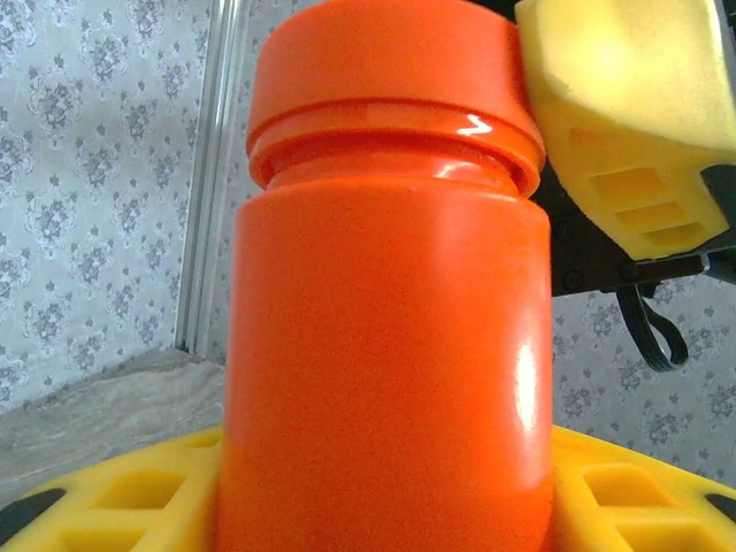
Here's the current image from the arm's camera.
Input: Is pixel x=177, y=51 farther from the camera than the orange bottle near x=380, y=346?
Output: Yes.
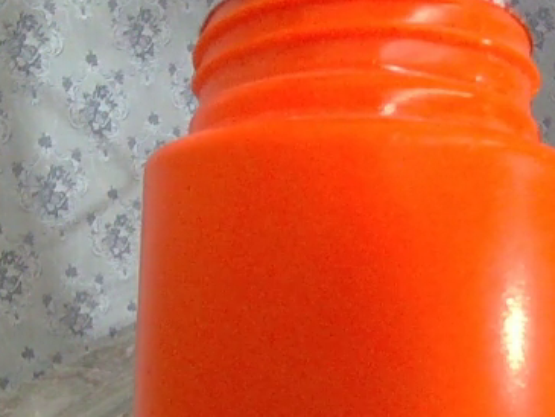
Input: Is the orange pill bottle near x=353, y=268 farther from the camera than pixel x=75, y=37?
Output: No.
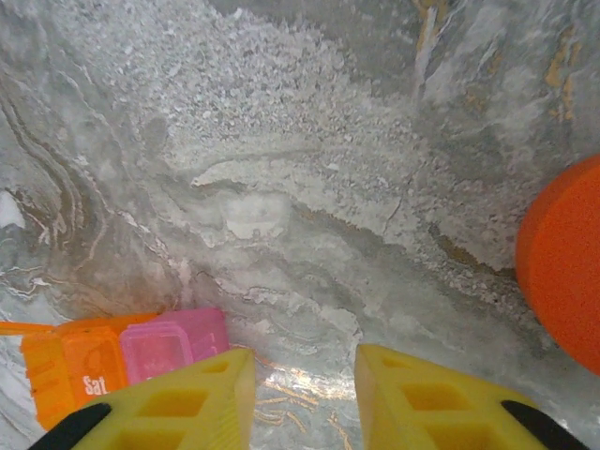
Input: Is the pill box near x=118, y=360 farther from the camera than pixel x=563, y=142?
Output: Yes.
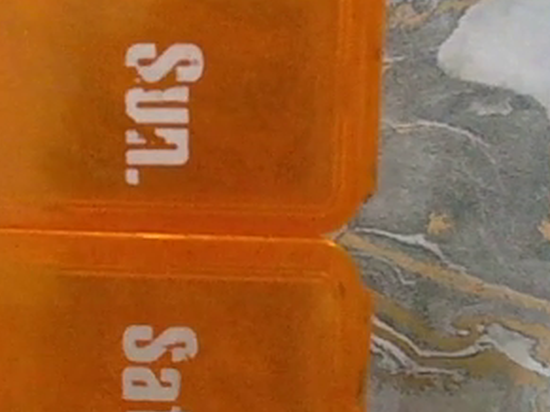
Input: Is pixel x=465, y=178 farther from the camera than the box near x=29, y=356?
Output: Yes.
